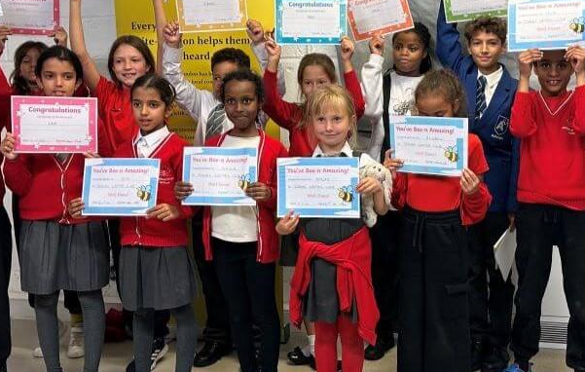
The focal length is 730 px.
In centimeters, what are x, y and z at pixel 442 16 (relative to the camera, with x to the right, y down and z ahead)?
(63, -71, 298)

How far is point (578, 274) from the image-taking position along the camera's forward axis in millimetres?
2519

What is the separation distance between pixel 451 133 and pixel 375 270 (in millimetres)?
942

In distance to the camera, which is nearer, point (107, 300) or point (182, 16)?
point (182, 16)

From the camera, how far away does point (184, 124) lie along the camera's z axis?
3.46 meters

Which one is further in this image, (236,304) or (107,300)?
(107,300)

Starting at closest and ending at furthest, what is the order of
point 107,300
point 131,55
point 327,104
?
point 327,104 → point 131,55 → point 107,300

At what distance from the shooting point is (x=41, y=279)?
2.75 meters

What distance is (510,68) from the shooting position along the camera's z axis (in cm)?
311

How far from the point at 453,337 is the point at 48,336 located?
150cm

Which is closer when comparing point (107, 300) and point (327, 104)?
point (327, 104)

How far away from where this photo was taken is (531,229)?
2.57m

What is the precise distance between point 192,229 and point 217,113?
596 millimetres

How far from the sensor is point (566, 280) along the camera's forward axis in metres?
2.56

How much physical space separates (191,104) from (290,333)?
116 cm

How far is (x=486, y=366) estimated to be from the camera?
287cm

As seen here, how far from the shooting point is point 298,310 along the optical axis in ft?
8.13

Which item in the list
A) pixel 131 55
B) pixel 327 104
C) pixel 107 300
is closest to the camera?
pixel 327 104

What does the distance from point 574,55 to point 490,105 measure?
16.6 inches

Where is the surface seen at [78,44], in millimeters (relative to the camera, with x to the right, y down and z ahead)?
(-841, -565, 2973)

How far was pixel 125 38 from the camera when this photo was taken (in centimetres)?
293

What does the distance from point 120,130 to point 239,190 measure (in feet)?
2.18

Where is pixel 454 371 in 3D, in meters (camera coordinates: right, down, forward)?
(0.56, 0.63, 2.53)
